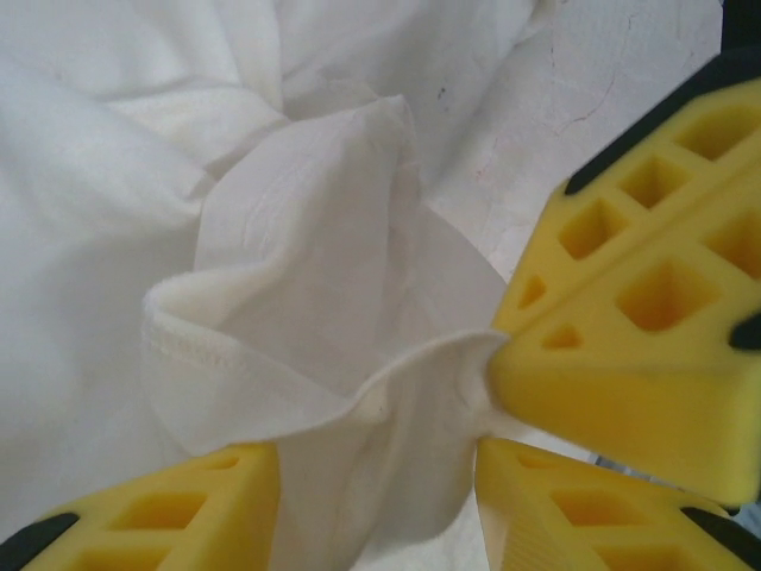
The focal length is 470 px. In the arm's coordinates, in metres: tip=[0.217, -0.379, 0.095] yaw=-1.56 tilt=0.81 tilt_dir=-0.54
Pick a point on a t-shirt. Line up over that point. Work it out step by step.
T-shirt: pixel (310, 238)
Spot straight below the gripper: (377, 463)
Gap right in the image ~ -0.007 m
Gap up in the image ~ 0.051 m
Image right, in the arm's axes = (cos(yaw), sin(yaw)) = (cos(-1.56), sin(-1.56)) = (0.011, -1.000)
Image up, in the arm's axes = (-sin(yaw), cos(yaw)) = (1.000, 0.011)
Move = gap right * image right + gap up * image up = -0.007 * (0.011, -1.000) + 0.051 * (1.000, 0.011) = (0.051, 0.008) m
Goal = tip + move = (0.217, -0.379) + (0.051, 0.008) = (0.268, -0.371) m
Length of the move = sqrt(0.051**2 + 0.008**2) = 0.052 m
Lined up before moving (within 0.02 m)? 0.052 >= 0.02, so no
